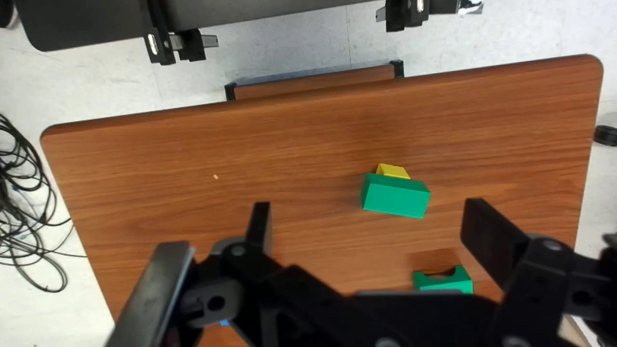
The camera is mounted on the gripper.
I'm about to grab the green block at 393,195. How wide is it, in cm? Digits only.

3.6

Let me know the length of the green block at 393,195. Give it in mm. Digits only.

64

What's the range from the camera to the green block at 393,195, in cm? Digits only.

34.1

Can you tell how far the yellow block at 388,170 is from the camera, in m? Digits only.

0.375

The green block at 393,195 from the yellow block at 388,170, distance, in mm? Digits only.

43

